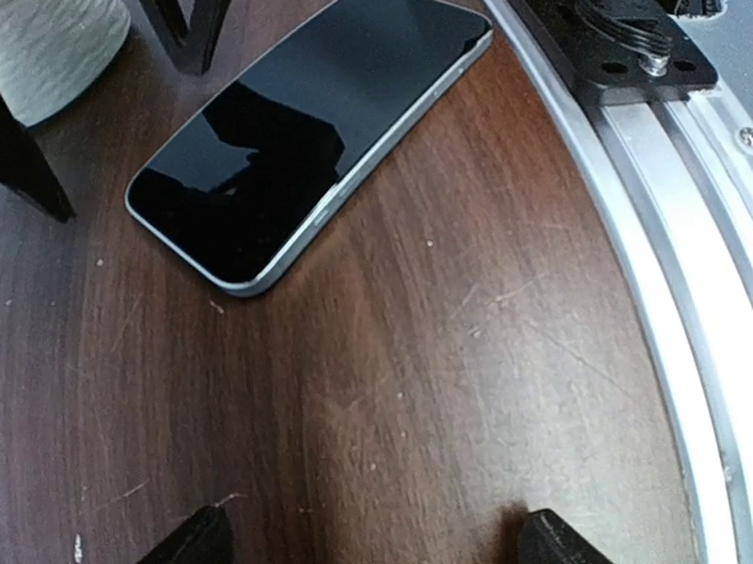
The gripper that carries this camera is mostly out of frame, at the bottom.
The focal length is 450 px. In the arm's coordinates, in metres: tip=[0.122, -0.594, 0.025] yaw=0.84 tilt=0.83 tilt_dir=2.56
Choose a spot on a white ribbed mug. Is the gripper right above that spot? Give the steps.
White ribbed mug: at (45, 32)
Where the gripper would land: (382, 533)
Offset right in the image ≈ -0.155 m
Offset up in the image ≈ 0.189 m
Image right, in the arm's axes = (cos(yaw), sin(yaw)) = (cos(0.84), sin(0.84)) = (0.667, 0.745)
Image up, in the arm's axes = (-sin(yaw), cos(yaw)) = (-0.745, 0.667)
Move = offset right × image right + offset up × image up = -0.155 × (0.667, 0.745) + 0.189 × (-0.745, 0.667) = (-0.244, 0.011) m
Target = tip + move = (0.122, -0.594) + (-0.244, 0.011) = (-0.122, -0.583) m
Distance to move = √((-0.244)² + 0.011²) = 0.244 m
Lined up (within 0.02 m)? 0.244 ≥ 0.02, so no
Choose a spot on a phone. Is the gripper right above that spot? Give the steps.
Phone: at (251, 178)
Where the gripper would land: (382, 533)
Offset right in the image ≈ -0.041 m
Offset up in the image ≈ 0.101 m
Image right, in the arm's axes = (cos(yaw), sin(yaw)) = (cos(0.84), sin(0.84)) = (0.667, 0.745)
Image up, in the arm's axes = (-sin(yaw), cos(yaw)) = (-0.745, 0.667)
Move = offset right × image right + offset up × image up = -0.041 × (0.667, 0.745) + 0.101 × (-0.745, 0.667) = (-0.103, 0.037) m
Target = tip + move = (0.122, -0.594) + (-0.103, 0.037) = (0.019, -0.557) m
Distance to move = √((-0.103)² + 0.037²) = 0.109 m
Lined up (within 0.02 m)? 0.109 ≥ 0.02, so no
